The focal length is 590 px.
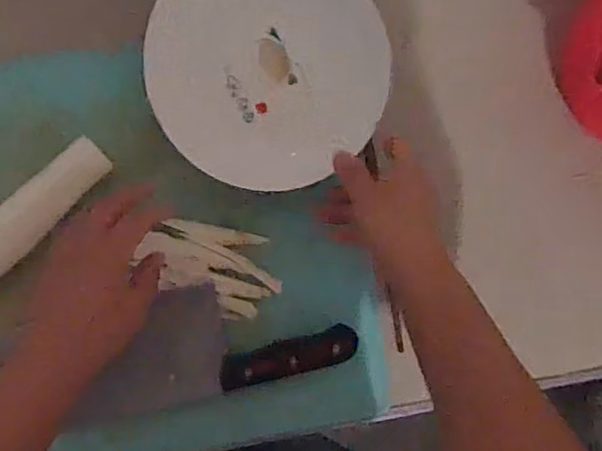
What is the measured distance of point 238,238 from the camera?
1.688 ft

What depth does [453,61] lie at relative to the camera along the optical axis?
563 millimetres

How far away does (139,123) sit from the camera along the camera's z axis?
0.501 meters

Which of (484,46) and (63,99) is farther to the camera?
(484,46)

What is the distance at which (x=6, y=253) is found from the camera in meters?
0.461

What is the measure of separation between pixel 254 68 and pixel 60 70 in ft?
0.515

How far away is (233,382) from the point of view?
1.615ft

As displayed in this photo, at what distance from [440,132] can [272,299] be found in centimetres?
21.4

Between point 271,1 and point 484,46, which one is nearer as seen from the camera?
point 271,1

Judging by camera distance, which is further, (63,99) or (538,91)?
(538,91)

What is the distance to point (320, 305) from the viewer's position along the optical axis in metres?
0.512

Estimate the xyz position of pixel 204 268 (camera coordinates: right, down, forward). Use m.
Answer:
(-0.084, 0.039, 0.500)

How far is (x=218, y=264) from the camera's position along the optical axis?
505 millimetres

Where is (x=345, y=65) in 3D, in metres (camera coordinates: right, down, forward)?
(0.036, -0.132, 0.511)

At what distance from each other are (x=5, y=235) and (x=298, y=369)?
26.1cm

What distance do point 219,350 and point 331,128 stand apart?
0.215m

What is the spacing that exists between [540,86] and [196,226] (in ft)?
1.156

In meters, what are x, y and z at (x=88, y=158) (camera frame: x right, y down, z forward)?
(-0.171, -0.052, 0.474)

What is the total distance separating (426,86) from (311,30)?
4.62 inches

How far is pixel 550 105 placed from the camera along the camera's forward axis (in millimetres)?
584

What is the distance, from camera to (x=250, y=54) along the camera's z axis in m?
0.512
